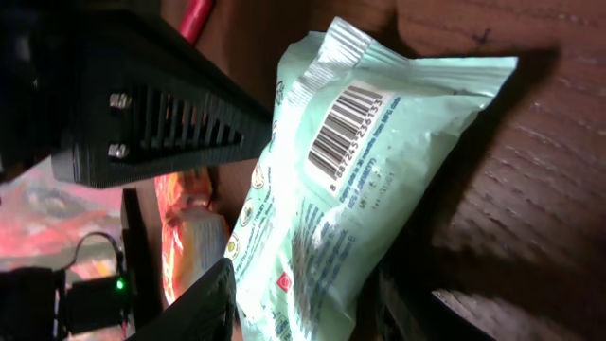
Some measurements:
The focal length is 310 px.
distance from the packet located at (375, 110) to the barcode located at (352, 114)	0.3 inches
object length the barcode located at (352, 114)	1.1 inches
